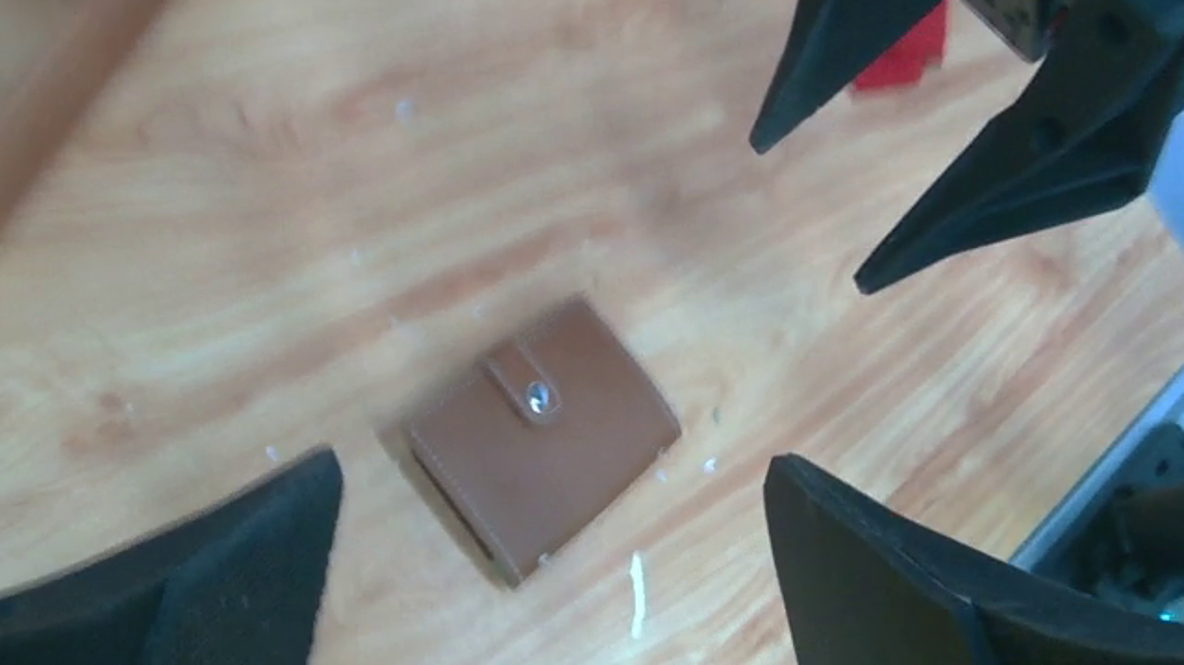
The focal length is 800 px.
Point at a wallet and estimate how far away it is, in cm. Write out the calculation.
Location: (534, 441)
Opposite edges: (481, 363), (605, 508)
Span in the image = √((605 - 481)² + (508 - 363)²) = 191 px
Actual span ≈ 7.8 cm
Distance = focal length · actual span / span in the image = 800 · 7.8 / 191 = 32.7 cm
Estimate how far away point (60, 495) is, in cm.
27.0
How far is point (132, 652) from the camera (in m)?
0.076
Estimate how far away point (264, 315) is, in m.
0.316
